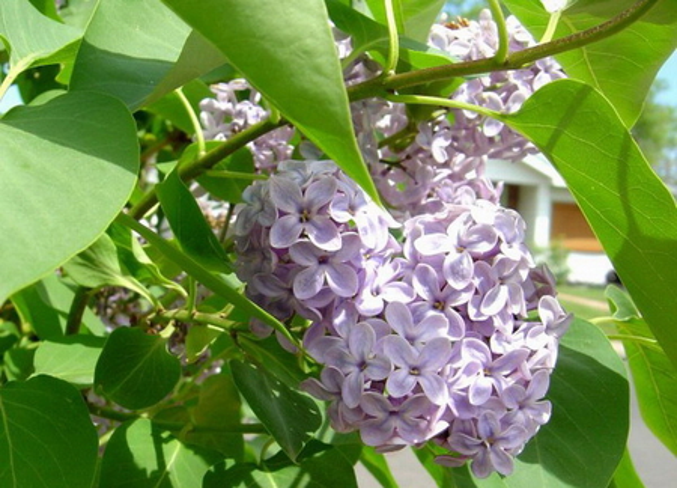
Prompt: The dense flower panicle at pixel (420, 286) less wide than 4 inches? Format: JSON
Response: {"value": true}

Prompt: Teleop here, how wide is the heart-shaped leaf at pixel (136, 369) so I can set the jaws? Answer in inches. Format: JSON
Response: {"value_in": 0.9}

Prompt: how wide the pale lavender petal at pixel (434, 244) is? Answer in inches. Format: JSON
Response: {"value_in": 0.2}

Prompt: Can you estimate how long the pale lavender petal at pixel (434, 244) is? Answer in inches. Format: JSON
Response: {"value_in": 0.4}

Prompt: From end to end, how long is the dense flower panicle at pixel (420, 286)? Answer in inches. Format: JSON
Response: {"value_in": 4.7}

Prompt: Can you estimate how far the heart-shaped leaf at pixel (136, 369) is from the dense flower panicle at pixel (420, 286)? Answer in inches. Format: JSON
Response: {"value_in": 3.9}

Prompt: Give an estimate of the distance between the sunlit leaf at pixel (190, 225) and the pale lavender petal at pixel (434, 244). Answer in inches. Format: JSON
Response: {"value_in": 2.6}

